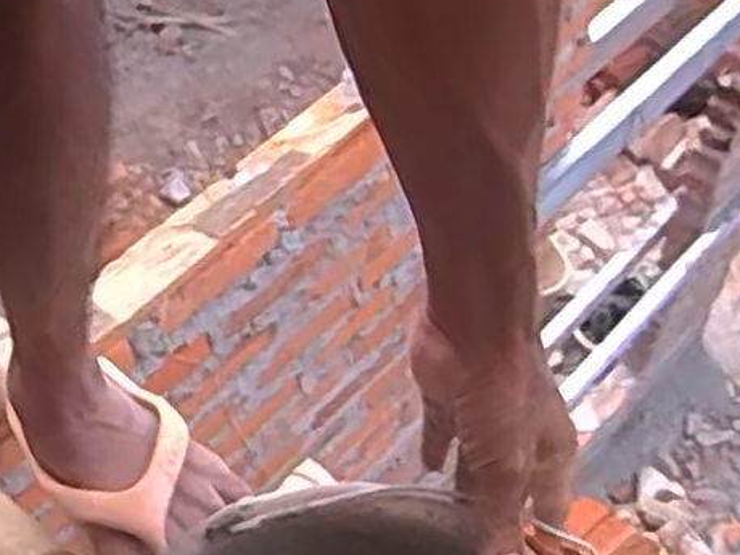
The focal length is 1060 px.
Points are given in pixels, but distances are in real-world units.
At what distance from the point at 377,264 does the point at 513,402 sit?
0.749m

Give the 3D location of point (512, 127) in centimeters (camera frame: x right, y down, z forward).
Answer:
(4.8, -5.0, 37.5)

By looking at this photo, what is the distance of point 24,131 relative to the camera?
1.608 ft

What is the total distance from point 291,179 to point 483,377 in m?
0.562

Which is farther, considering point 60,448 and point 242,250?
point 242,250

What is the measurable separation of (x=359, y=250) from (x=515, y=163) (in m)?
0.784

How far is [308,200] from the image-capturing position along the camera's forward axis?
1044 mm

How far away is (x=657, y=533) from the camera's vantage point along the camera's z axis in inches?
110.31

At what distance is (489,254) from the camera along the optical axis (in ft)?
1.416

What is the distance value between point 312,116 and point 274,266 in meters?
0.162

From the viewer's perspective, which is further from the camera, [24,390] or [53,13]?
[24,390]

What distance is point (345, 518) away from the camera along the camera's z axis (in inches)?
21.19

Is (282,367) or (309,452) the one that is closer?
(282,367)

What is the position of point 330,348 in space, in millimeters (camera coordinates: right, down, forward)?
(-48, 84, 1242)

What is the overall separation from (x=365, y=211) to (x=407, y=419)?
508 mm

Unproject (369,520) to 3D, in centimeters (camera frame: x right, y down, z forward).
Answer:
(-0.1, 12.6, 53.8)

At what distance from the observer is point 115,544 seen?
64.1 centimetres

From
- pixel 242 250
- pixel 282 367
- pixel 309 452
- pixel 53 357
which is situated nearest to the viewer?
pixel 53 357

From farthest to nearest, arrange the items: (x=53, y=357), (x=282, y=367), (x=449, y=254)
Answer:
(x=282, y=367), (x=53, y=357), (x=449, y=254)

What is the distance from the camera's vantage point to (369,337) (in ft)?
4.278

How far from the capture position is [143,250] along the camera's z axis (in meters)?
0.968

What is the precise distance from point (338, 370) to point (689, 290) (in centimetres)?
164.1

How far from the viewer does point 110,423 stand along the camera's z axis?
67.9cm
